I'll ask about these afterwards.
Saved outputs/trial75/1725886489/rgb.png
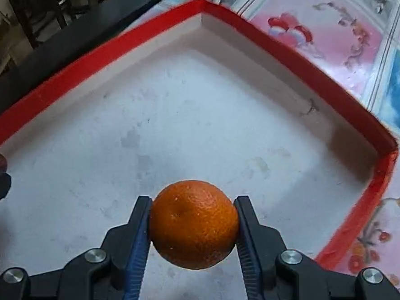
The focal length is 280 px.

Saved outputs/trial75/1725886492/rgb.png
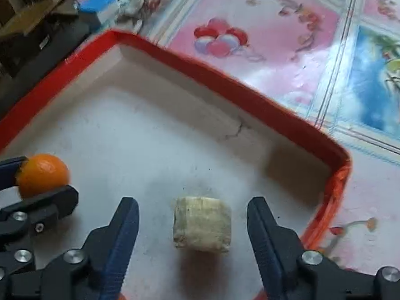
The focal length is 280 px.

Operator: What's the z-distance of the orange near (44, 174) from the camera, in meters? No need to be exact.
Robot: 0.14
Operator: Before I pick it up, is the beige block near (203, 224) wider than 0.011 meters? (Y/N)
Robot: Y
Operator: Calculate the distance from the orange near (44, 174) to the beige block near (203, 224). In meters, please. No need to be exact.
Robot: 0.09
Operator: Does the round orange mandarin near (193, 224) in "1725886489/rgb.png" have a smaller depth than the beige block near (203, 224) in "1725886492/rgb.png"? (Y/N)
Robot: Y
